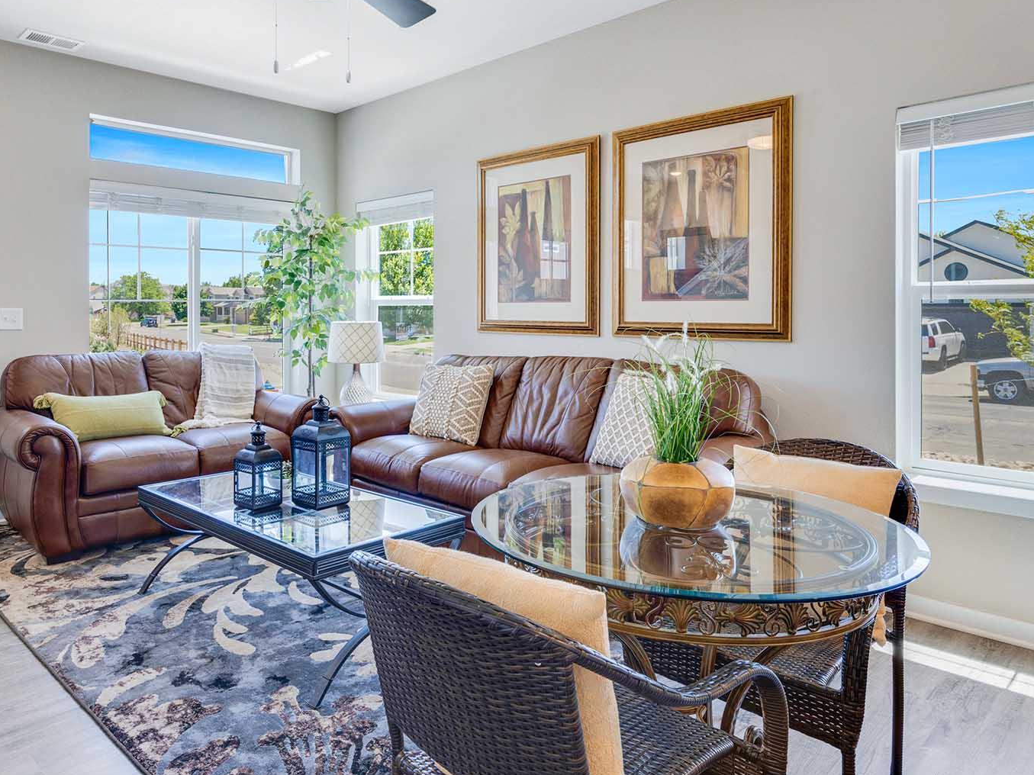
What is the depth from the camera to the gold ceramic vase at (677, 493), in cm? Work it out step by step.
Edge pixels: (621, 491), (734, 495)
True size across the view ≈ 25.3 cm
Apparent size = √((734 - 621)² + (495 - 491)²) = 113 px
Focal length ≈ 760 px
Distance from the camera = focal length × true size / apparent size = 760 × 25.3 / 113 = 170.2 cm
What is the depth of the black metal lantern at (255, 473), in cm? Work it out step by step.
Edge pixels: (257, 421), (259, 513)
True size across the view ≈ 36.0 cm
Apparent size = √((259 - 257)² + (513 - 421)²) = 92 px
Distance from the camera = focal length × true size / apparent size = 760 × 36.0 / 92 = 297.4 cm
